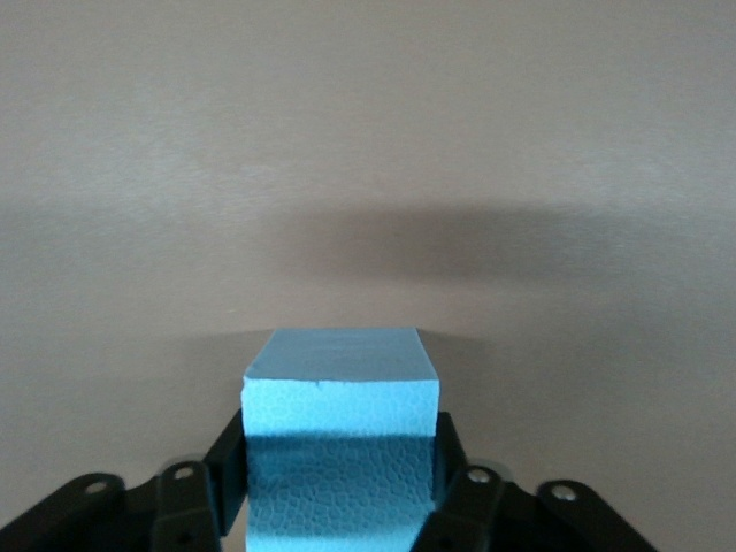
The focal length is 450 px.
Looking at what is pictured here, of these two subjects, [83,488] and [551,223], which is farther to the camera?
[551,223]

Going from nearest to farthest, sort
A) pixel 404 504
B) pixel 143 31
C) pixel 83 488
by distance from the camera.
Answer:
pixel 83 488
pixel 404 504
pixel 143 31

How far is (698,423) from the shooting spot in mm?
191

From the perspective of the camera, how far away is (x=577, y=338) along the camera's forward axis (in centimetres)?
18.4

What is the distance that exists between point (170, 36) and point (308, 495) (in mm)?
167

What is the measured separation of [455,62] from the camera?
0.168 meters

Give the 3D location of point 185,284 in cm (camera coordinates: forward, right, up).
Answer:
(17.5, -7.3, -0.1)

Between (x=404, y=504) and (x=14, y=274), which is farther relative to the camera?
(x=14, y=274)

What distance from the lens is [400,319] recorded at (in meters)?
0.180

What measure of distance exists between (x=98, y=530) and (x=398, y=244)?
0.127 meters

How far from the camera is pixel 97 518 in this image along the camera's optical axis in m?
0.099

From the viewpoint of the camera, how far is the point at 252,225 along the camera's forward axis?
0.568 ft

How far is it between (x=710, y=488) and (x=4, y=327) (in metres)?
0.304

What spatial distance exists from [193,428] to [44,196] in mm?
108

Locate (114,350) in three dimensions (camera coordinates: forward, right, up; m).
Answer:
(0.178, -0.103, -0.028)

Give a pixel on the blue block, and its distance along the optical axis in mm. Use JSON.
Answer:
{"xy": [342, 444], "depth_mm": 132}

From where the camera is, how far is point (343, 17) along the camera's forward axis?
164 millimetres

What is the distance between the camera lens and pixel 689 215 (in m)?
0.178
